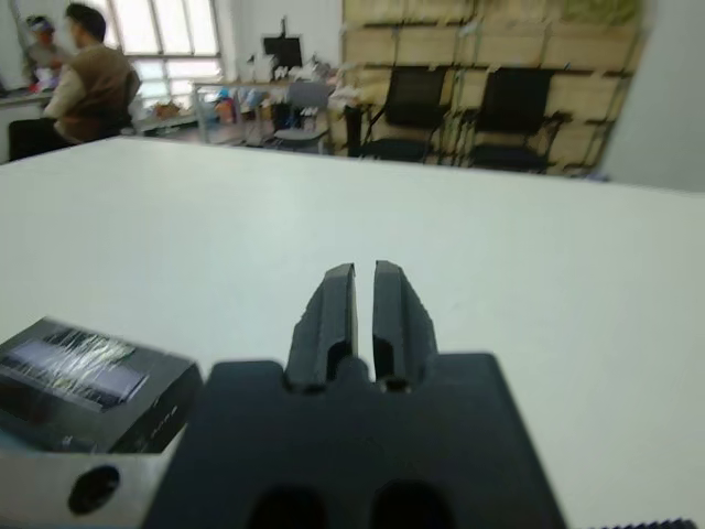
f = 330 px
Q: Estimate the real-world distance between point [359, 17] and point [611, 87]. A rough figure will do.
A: Close to 71 in.
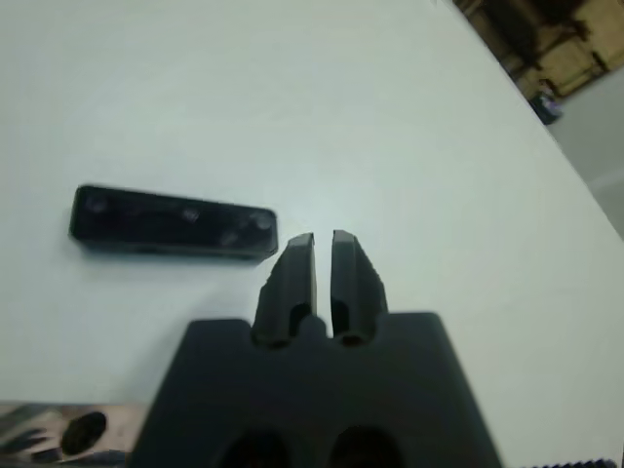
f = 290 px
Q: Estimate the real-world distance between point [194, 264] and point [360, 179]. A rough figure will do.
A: Close to 6 in.
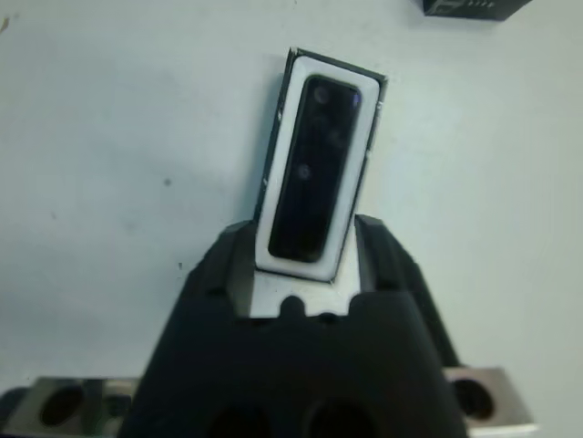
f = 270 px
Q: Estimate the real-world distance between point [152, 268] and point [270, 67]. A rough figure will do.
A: Close to 5 in.
